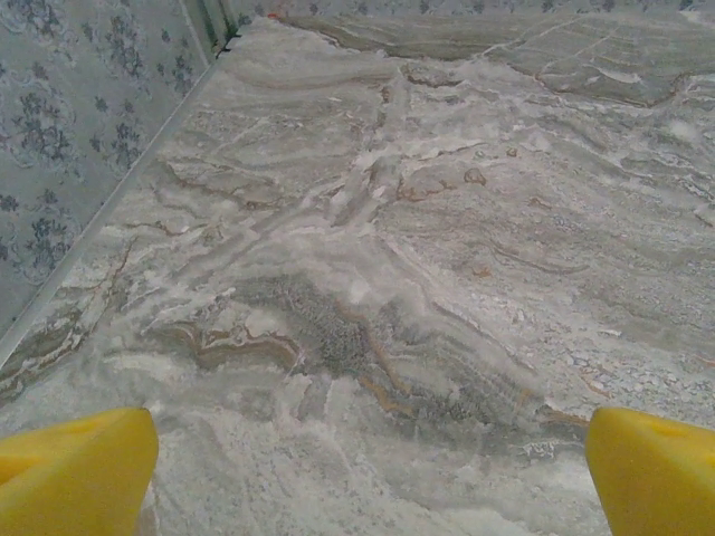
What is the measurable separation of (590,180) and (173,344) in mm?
258

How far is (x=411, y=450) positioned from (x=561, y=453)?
0.061 m

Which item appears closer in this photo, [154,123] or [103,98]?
[103,98]

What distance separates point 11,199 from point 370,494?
0.306 meters

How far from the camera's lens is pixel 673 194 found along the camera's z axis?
0.827ft

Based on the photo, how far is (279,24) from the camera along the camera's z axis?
0.439 metres

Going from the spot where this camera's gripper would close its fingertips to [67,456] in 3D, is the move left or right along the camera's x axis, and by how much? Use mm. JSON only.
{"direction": "left", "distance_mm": 49}

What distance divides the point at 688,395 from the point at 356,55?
346 millimetres

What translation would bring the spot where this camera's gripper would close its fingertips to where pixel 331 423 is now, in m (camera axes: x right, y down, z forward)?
(-0.015, 0.034, 0.103)

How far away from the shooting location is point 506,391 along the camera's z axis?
7.69 inches

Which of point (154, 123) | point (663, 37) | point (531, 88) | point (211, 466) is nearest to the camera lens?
point (211, 466)

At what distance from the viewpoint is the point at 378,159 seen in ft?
0.980

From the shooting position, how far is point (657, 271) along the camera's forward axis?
0.223 metres

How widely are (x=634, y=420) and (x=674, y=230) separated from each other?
0.203 m

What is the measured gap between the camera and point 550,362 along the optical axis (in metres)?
0.201

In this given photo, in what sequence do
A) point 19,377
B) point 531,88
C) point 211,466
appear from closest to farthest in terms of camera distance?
1. point 211,466
2. point 19,377
3. point 531,88

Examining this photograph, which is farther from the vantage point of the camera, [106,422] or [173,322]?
[173,322]

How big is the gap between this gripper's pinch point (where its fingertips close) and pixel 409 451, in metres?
0.103

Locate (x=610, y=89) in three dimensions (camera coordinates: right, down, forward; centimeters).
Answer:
(18.1, -13.1, 31.7)

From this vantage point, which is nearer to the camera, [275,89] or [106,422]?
[106,422]

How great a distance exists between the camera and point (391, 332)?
0.219 meters

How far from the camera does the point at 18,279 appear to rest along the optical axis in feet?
1.004

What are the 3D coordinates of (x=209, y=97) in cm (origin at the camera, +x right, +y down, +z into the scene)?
(-13.0, -14.5, 37.0)

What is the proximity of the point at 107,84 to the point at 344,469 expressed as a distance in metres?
0.368

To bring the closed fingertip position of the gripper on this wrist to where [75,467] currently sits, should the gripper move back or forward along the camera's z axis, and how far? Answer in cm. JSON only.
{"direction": "back", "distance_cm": 2.3}

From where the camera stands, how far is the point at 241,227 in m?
0.274

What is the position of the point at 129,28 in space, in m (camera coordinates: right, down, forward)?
(-0.207, -0.212, 0.383)
